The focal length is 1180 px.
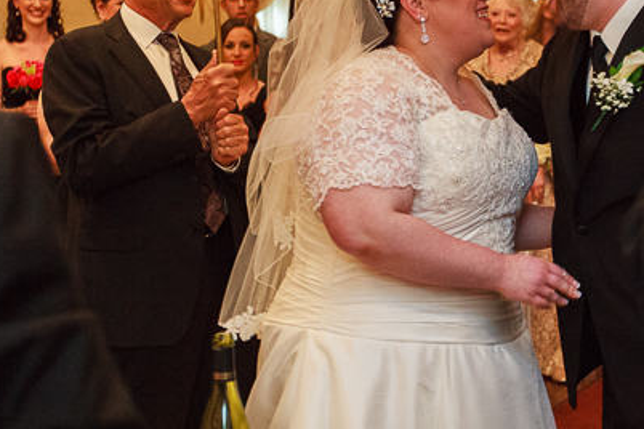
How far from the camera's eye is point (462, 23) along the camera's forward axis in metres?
2.76

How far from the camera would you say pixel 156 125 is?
3.22 meters

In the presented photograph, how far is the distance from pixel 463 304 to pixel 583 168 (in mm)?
437

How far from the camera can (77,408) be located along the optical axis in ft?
3.27

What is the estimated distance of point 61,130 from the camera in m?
3.42

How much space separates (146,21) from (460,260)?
1.51 meters

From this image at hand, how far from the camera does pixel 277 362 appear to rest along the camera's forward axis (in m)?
2.76

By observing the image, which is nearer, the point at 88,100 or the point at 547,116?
the point at 547,116

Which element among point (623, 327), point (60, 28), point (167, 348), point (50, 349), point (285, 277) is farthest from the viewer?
point (60, 28)

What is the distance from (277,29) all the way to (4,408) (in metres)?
8.56

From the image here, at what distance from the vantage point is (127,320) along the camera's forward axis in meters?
3.38

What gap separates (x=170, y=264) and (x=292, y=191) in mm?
602

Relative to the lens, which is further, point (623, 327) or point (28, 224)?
point (623, 327)

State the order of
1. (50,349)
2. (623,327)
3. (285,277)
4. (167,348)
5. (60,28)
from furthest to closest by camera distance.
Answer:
(60,28) > (167,348) > (285,277) > (623,327) > (50,349)

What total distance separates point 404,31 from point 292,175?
17.6 inches

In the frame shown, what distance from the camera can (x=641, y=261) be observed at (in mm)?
1273

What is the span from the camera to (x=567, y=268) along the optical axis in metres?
2.52

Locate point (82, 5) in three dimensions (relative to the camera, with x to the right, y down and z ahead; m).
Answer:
(-1.54, -1.35, 7.66)

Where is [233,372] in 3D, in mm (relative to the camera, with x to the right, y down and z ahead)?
(-136, 243, 1864)

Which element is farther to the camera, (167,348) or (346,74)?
(167,348)

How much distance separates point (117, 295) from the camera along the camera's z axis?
3.38m

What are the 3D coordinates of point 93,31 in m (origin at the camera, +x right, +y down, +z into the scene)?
(-0.66, -0.54, 3.47)

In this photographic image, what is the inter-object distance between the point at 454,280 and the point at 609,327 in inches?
13.3
